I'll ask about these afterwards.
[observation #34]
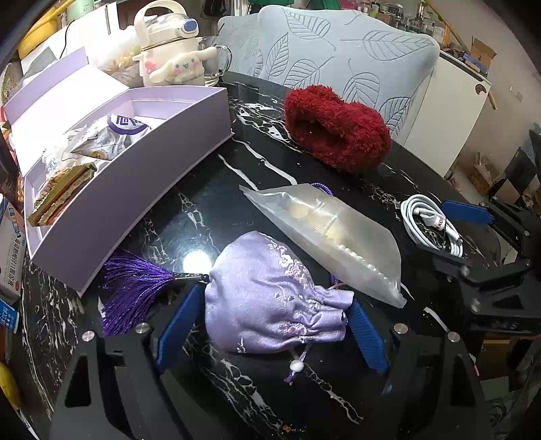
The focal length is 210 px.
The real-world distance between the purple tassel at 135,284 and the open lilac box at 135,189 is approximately 7.0 centimeters.
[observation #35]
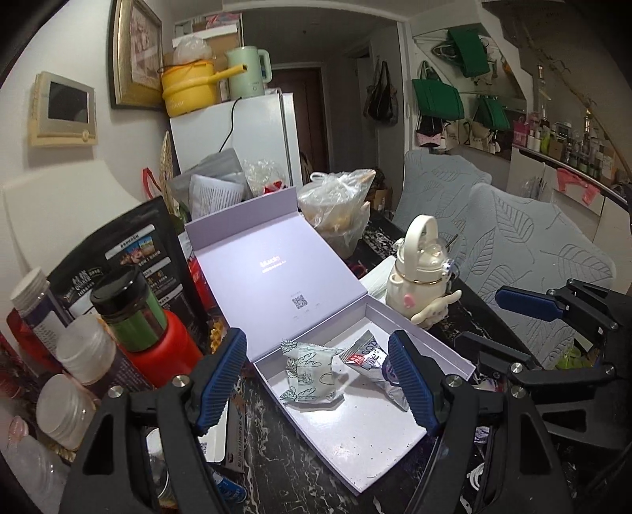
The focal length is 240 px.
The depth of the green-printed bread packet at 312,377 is 29.3 centimeters.
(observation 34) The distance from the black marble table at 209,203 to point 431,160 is 163.8 centimeters.
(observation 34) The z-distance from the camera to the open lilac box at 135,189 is 13.2 centimeters.
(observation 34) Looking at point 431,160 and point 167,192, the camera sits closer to point 167,192.
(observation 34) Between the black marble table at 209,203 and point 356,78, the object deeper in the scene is point 356,78.
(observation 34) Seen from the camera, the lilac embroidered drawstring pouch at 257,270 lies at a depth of 10.1 centimeters.
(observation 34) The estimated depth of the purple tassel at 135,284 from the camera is 11.7 centimeters.
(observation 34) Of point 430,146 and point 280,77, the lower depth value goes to point 280,77.
